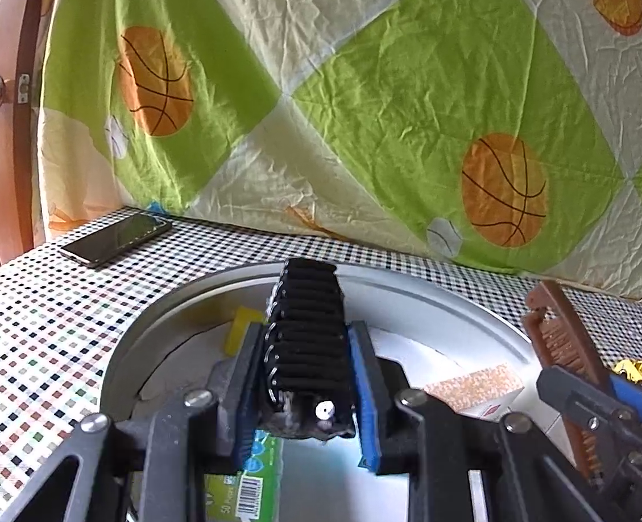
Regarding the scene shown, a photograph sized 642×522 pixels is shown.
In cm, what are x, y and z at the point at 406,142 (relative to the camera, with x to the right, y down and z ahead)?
(11.0, -15.1, 41.8)

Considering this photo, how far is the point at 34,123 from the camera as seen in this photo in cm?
42.6

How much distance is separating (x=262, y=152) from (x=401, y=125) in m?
0.19

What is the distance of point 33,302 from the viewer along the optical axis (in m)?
0.25

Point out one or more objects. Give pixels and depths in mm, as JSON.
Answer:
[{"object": "black ribbed hair clip", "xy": [308, 328], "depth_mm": 114}]

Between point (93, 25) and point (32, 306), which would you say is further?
point (93, 25)

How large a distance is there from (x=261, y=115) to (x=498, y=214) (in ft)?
1.17

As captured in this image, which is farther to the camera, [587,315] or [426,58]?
[587,315]

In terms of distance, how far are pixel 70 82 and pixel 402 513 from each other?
0.66 m

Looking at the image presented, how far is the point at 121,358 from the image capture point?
0.519 ft

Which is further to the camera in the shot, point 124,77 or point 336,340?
point 124,77

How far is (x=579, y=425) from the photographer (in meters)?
0.10

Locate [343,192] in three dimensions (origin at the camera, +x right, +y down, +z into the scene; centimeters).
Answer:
(3.2, -9.4, 47.3)

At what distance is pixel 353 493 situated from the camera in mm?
162

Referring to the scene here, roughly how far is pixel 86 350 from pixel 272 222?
32.2 centimetres

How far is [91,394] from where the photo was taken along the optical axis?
18.6 centimetres

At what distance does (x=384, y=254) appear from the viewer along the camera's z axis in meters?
0.49

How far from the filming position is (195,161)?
44.9cm
